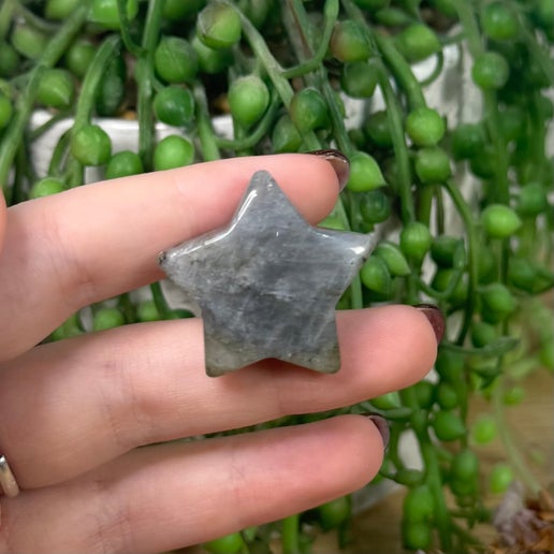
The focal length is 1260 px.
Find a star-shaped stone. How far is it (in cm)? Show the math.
Position in the image: (268, 282)
Endpoints: (253, 175), (283, 360)
Apparent size = √((283 - 253)² + (360 - 175)²) = 187 px
Physical size ≈ 2.9 cm
Depth = focal length · physical size / apparent size = 1260 · 2.9 / 187 = 19.5 cm
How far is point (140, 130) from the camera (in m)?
0.212
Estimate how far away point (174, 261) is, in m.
0.194
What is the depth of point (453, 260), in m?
0.226
